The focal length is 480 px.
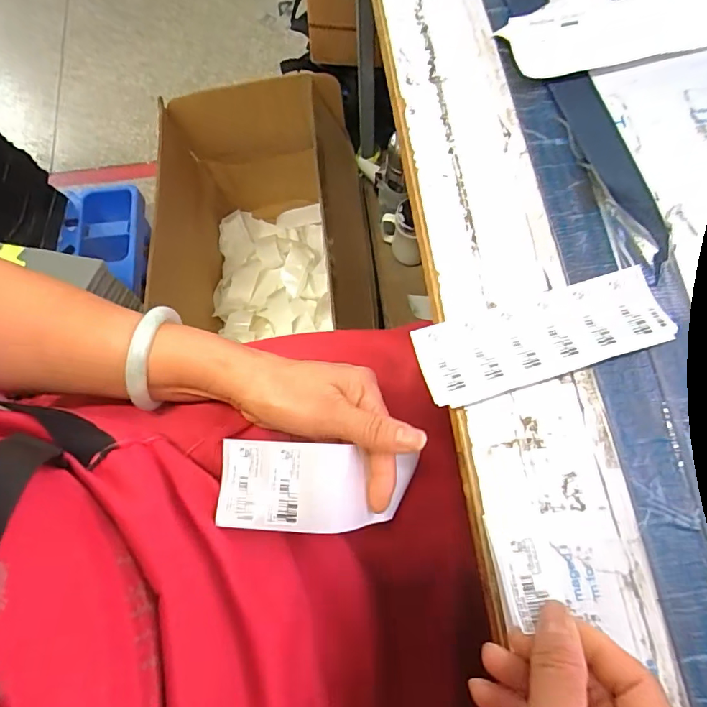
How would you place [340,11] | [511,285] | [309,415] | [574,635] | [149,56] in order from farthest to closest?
[149,56] → [340,11] → [511,285] → [309,415] → [574,635]

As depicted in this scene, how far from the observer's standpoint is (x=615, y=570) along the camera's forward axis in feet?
0.895

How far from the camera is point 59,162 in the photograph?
4.214 ft

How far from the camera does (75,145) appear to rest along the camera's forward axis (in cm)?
131.1

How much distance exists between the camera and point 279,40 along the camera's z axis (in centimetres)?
138.7

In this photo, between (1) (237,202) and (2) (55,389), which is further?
(1) (237,202)

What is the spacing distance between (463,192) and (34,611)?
351 mm

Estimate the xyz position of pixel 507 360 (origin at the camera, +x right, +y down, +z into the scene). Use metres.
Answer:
(0.100, 0.004, 0.308)

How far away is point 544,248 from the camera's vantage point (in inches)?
13.44

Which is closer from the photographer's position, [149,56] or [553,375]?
[553,375]

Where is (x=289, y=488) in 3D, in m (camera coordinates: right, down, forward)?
(-0.038, 0.080, 0.284)

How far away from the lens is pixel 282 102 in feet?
2.922

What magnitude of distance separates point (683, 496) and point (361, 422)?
197 mm

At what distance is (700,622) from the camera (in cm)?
26.2

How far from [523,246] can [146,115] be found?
4.486 feet

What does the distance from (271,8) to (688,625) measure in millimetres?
1800

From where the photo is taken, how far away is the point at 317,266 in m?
1.127

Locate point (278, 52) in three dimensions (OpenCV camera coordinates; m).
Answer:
(-0.217, -0.870, 1.375)

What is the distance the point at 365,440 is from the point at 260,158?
0.910 m

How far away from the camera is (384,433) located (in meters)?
0.286

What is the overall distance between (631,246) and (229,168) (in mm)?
912

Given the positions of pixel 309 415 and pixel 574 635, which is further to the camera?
pixel 309 415

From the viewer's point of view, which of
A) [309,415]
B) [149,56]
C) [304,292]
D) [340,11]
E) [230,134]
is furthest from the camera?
[149,56]
